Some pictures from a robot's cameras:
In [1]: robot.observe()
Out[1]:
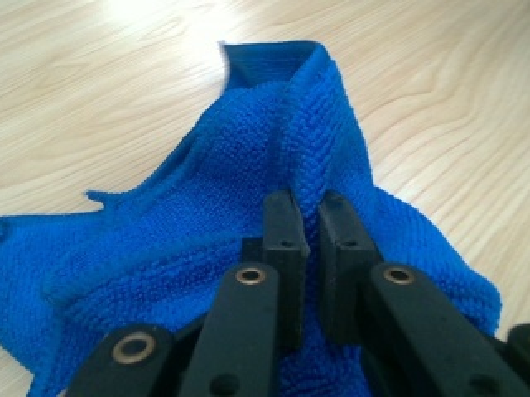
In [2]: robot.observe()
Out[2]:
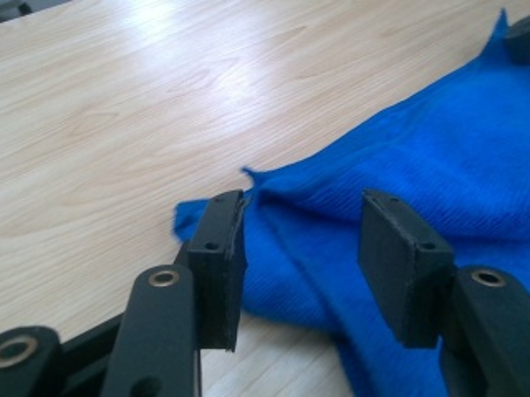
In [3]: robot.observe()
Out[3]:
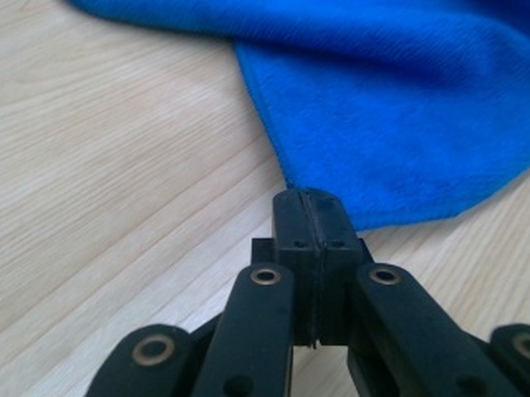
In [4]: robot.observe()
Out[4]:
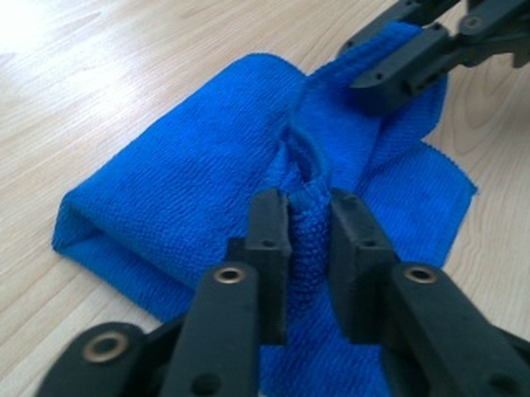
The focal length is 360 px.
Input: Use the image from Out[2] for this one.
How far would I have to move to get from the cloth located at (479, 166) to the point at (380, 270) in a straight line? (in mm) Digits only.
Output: 125
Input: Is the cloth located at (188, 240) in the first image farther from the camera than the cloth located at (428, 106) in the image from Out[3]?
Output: No.
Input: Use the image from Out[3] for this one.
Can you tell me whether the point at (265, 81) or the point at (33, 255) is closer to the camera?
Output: point at (33, 255)
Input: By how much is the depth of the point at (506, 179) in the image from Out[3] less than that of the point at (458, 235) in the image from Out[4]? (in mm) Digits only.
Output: 38
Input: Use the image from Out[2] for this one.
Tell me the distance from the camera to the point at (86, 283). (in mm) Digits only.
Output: 161
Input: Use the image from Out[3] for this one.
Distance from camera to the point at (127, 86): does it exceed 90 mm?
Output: Yes.
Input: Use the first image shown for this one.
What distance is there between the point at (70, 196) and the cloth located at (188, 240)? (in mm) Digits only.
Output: 81
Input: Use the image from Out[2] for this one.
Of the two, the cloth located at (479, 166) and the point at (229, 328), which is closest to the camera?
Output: point at (229, 328)
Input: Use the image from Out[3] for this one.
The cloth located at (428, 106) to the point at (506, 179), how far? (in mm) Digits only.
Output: 41
